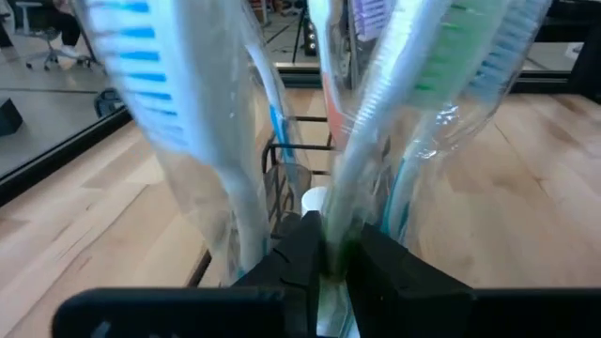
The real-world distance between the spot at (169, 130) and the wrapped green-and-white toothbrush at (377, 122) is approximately 2.1 inches.
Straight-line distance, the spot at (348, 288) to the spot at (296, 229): 1.0 inches.
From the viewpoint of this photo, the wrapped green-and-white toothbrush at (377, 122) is 3.0 inches away.
